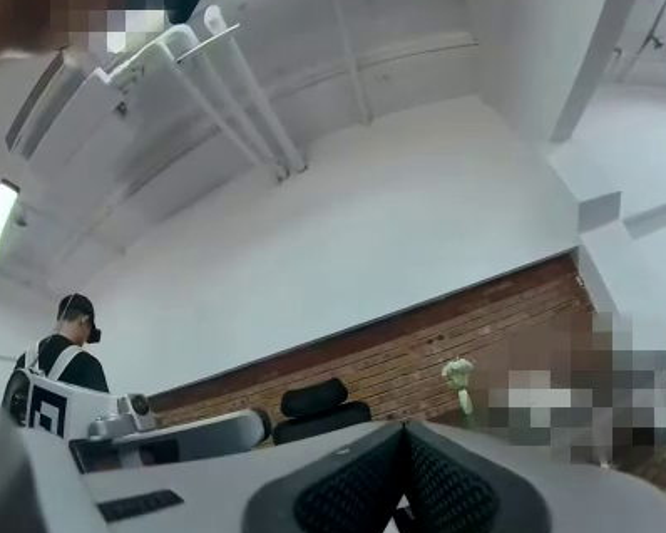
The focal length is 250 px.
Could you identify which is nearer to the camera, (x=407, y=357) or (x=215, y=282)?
(x=407, y=357)

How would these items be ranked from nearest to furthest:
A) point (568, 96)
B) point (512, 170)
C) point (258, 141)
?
point (568, 96)
point (512, 170)
point (258, 141)

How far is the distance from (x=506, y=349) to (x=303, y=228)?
5.303ft

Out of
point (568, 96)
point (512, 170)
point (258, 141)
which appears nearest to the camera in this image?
point (568, 96)

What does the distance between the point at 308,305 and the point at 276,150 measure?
1.33 meters

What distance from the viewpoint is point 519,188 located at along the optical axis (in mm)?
1435

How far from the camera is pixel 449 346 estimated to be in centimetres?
136.5

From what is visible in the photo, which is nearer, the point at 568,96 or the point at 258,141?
the point at 568,96

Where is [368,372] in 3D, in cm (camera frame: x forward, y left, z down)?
(149.3, -20.4, 66.5)

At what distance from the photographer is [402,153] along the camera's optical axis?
1890mm

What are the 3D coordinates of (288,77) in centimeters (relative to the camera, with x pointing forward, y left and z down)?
(180.1, 40.9, -143.1)

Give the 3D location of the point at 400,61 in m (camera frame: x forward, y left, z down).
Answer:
(1.728, -0.429, -1.665)

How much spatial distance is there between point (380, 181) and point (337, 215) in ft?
1.34

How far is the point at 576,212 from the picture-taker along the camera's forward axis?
3.538 ft

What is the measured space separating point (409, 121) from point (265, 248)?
159.9cm

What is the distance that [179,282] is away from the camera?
88.06 inches

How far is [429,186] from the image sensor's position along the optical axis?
5.528 feet

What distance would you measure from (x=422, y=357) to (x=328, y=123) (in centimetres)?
207.4

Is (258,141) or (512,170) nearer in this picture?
(512,170)

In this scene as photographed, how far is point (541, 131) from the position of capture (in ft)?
4.28

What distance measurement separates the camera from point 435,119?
1.94 metres

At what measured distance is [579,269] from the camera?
3.827ft

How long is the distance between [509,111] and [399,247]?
1.50 metres
